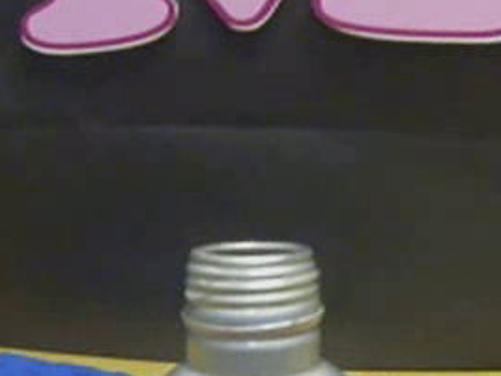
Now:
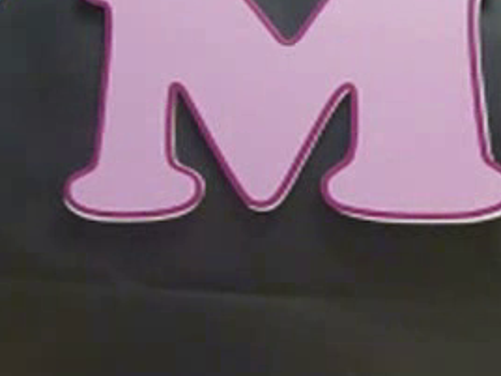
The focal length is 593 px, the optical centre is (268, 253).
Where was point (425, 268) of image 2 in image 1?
[437, 101]
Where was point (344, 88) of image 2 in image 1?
out of view
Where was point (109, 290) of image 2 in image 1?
[79, 142]
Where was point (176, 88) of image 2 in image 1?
out of view
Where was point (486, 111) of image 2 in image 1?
out of view
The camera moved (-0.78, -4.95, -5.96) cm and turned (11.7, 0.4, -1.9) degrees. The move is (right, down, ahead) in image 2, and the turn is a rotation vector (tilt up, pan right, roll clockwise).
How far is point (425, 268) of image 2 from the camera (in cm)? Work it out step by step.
Match in image 1: (437, 101)
Lens distortion: too large to triangulate
Depth ≈ 47.5 cm
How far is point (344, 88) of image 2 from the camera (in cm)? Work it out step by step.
Match in image 1: out of view, so can't triangulate
Depth ≈ 46.3 cm
